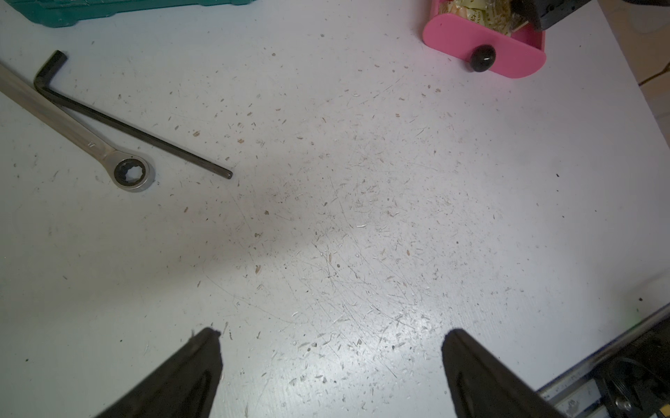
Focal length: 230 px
range to the silver wrench at (x=109, y=155) - 220 mm
spatial distance pixel (x=598, y=332) to pixel (x=357, y=283) - 341 mm
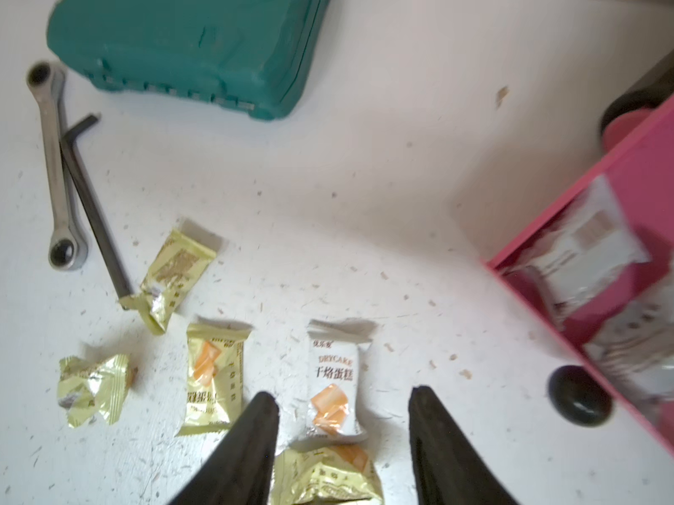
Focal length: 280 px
range to pixel (x=420, y=423) - 83 mm
spatial distance pixel (x=654, y=27) to pixel (x=235, y=41) - 367 mm
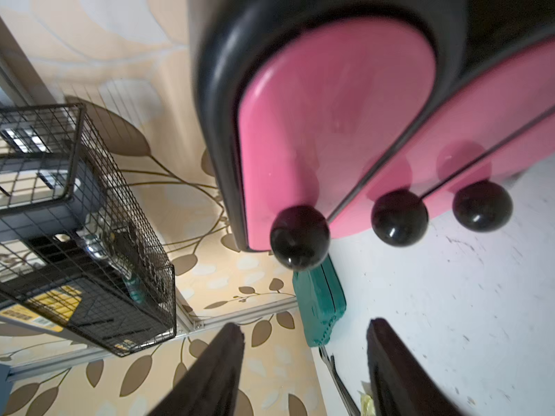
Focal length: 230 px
range to pixel (x=304, y=353) - 871 mm
spatial distance the shiny round black ball knob at (x=299, y=238) to pixel (x=464, y=234) - 170 mm
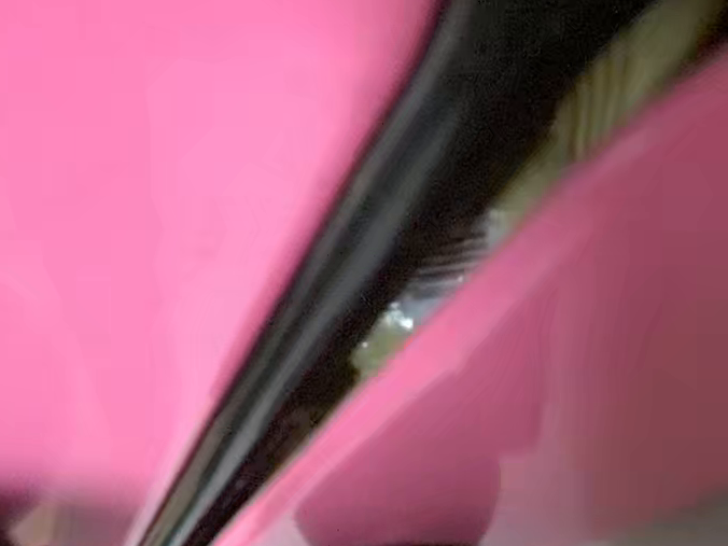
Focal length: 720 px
range to pixel (x=92, y=86) - 42 mm
spatial distance pixel (x=79, y=110) to pixel (x=180, y=142) - 6 mm
